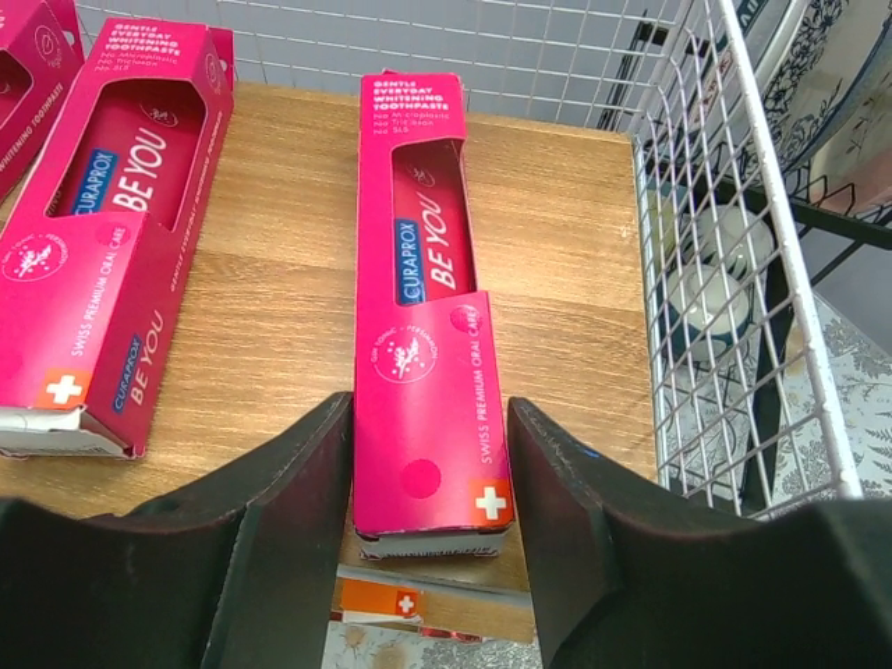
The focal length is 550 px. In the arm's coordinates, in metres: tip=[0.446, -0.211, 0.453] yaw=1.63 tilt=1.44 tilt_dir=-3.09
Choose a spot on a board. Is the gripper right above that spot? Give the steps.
Board: pixel (573, 265)
Going straight down, the gripper lands at: (430, 405)
Error right in the image ≈ 0.052 m
Error up in the image ≈ 0.064 m
Image right, in the arm's axes = (cos(yaw), sin(yaw)) = (cos(1.63), sin(1.63)) = (-0.059, 0.998)
Image up, in the arm's axes = (-sin(yaw), cos(yaw)) = (-0.998, -0.059)
Move = error right × image right + error up × image up = 0.052 × (-0.059, 0.998) + 0.064 × (-0.998, -0.059) = (-0.067, 0.048) m
Target = tip + move = (0.446, -0.211) + (-0.067, 0.048) = (0.379, -0.163) m
Distance to move = √((-0.067)² + 0.048²) = 0.082 m
Lined up (within 0.02 m)? 0.082 ≥ 0.02, so no
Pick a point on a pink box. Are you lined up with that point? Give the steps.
Pink box: pixel (418, 279)
Going straight down, the gripper lands at: (430, 405)
Error right in the image ≈ -0.005 m
Error up in the image ≈ 0.032 m
Image right, in the arm's axes = (cos(yaw), sin(yaw)) = (cos(1.63), sin(1.63)) = (-0.059, 0.998)
Image up, in the arm's axes = (-sin(yaw), cos(yaw)) = (-0.998, -0.059)
Move = error right × image right + error up × image up = -0.005 × (-0.059, 0.998) + 0.032 × (-0.998, -0.059) = (-0.032, -0.007) m
Target = tip + move = (0.446, -0.211) + (-0.032, -0.007) = (0.414, -0.218) m
Distance to move = √((-0.032)² + (-0.007)²) = 0.033 m
Lined up (within 0.02 m)? 0.033 ≥ 0.02, so no
